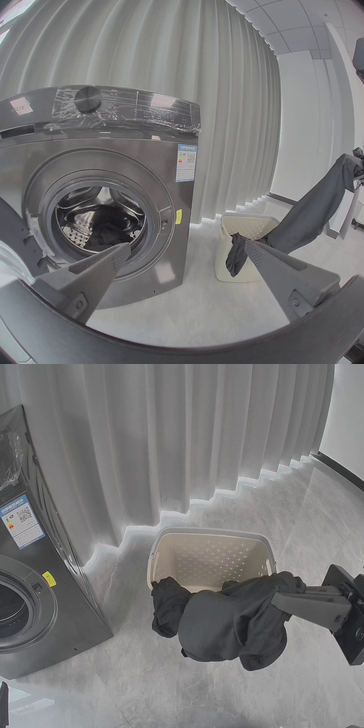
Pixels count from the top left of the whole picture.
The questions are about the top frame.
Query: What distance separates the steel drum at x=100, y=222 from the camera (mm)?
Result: Approximately 569 millimetres.
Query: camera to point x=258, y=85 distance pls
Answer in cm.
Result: Approximately 111.5 centimetres.
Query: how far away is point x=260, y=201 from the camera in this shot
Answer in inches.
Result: Approximately 74.0 inches.
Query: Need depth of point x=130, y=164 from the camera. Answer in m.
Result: Approximately 0.288 metres.
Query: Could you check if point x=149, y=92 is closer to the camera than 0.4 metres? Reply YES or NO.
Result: YES.
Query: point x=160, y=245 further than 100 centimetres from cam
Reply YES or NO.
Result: NO.
